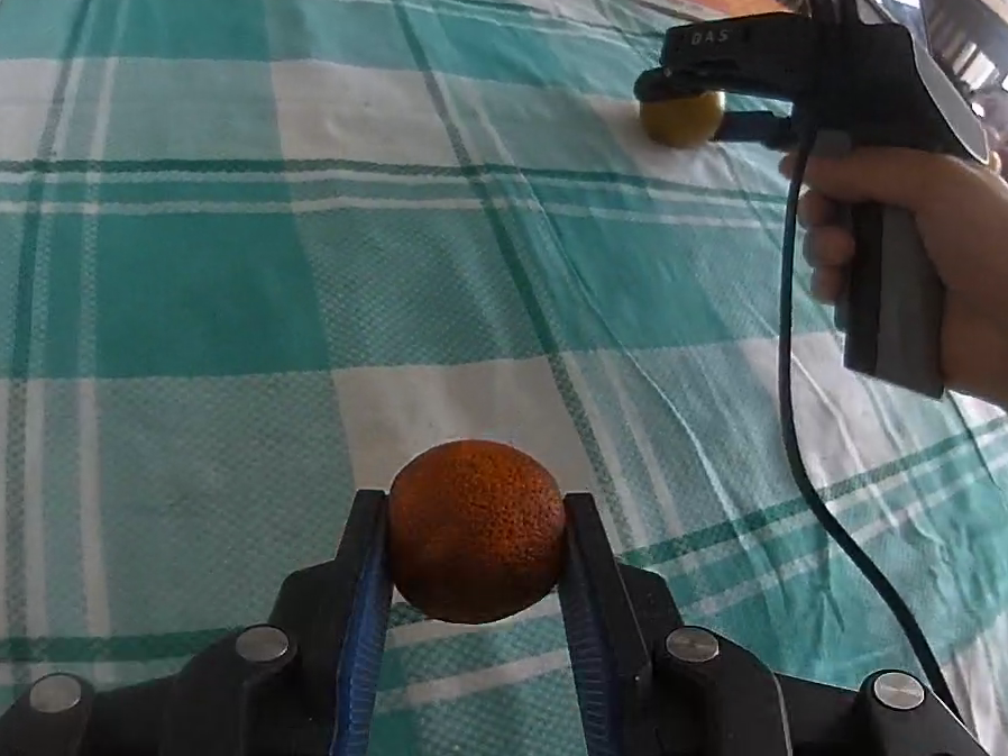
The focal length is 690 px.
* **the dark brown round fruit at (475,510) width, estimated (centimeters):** 3
